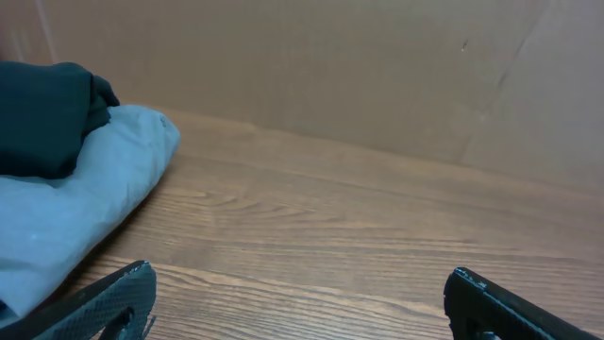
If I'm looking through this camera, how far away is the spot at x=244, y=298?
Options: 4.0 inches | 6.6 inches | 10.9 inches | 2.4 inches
10.9 inches
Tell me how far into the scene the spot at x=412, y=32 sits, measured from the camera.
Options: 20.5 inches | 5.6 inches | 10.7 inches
20.5 inches
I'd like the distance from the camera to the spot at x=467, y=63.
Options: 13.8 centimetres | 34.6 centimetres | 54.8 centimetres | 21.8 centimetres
54.8 centimetres
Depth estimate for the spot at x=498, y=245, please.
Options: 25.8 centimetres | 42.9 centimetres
42.9 centimetres
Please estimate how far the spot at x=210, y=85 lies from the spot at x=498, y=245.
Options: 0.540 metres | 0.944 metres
0.540 metres
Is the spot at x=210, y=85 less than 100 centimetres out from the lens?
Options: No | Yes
Yes
